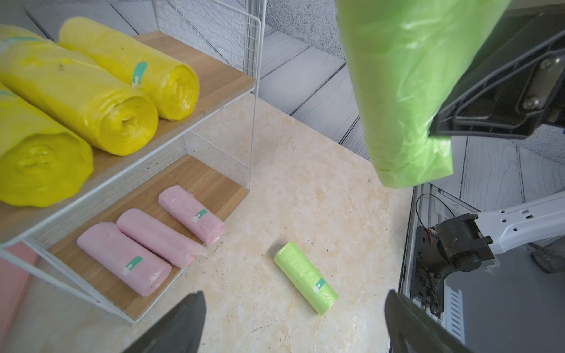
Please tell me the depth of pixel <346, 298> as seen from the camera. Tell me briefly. Around 38.9 cm.
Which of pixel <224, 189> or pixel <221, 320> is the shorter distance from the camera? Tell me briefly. Pixel <221, 320> sits closer.
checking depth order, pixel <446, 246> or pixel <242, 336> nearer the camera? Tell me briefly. It looks like pixel <242, 336> is nearer.
